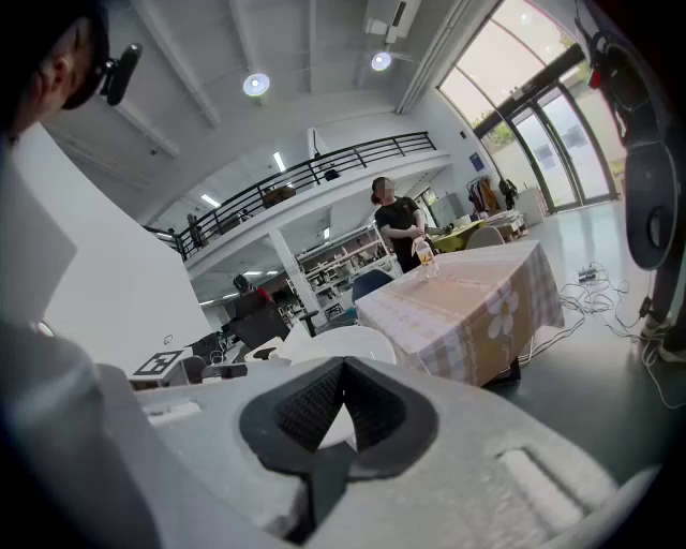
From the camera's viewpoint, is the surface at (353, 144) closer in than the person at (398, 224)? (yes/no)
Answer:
No
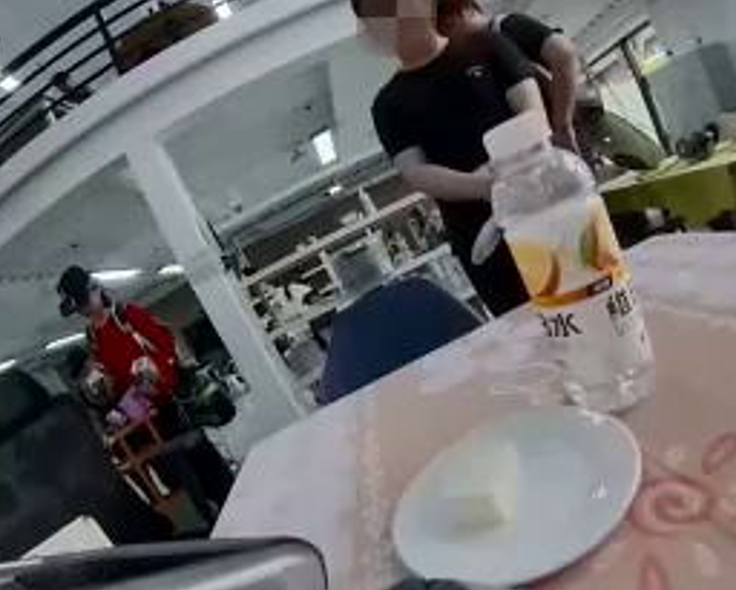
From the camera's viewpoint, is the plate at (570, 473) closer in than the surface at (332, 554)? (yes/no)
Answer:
Yes
